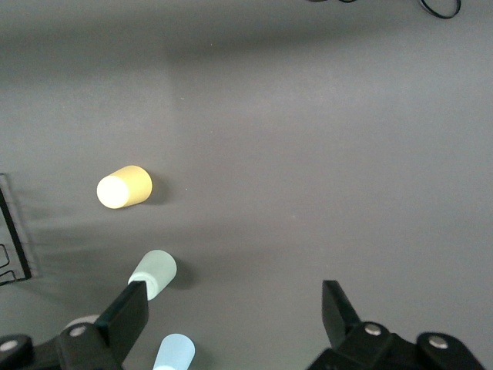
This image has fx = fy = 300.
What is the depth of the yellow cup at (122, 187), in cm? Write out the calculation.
Physical size ≈ 10.0 cm
Opposite edges: (98, 196), (150, 178)
Size in pixels = √((150 - 98)² + (196 - 178)²) = 55 px
Distance from the camera = focal length × physical size / size in pixels = 300 × 10.0 / 55 = 54.5 cm
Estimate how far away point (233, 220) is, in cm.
59.2
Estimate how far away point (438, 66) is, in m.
0.528
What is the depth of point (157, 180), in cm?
58.5
